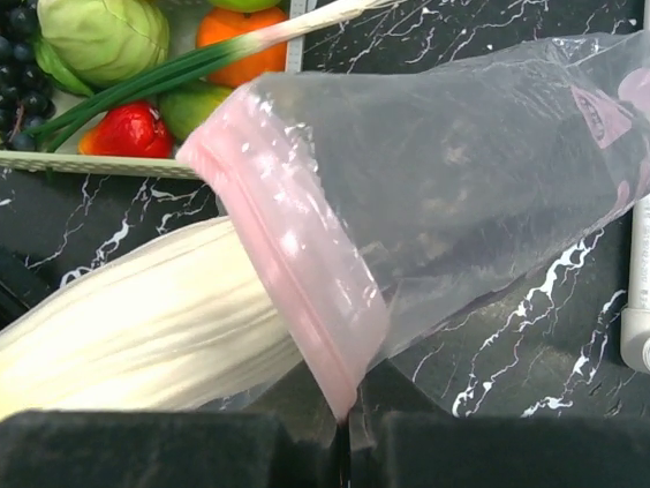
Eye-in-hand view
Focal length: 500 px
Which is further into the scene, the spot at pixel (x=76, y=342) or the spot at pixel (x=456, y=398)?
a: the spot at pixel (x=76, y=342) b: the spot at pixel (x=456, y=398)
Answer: b
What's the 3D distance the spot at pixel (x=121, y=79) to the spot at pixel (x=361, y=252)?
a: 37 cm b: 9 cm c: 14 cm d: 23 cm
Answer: a
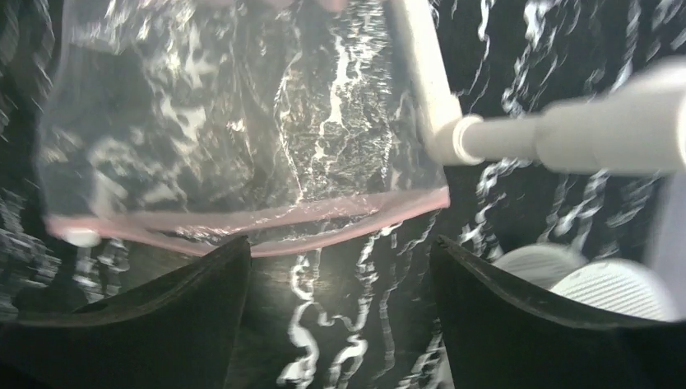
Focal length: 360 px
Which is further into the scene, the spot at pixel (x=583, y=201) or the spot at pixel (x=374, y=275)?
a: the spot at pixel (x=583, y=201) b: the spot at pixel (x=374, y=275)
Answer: a
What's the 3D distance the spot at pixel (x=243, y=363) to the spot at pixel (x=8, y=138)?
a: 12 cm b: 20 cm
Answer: b
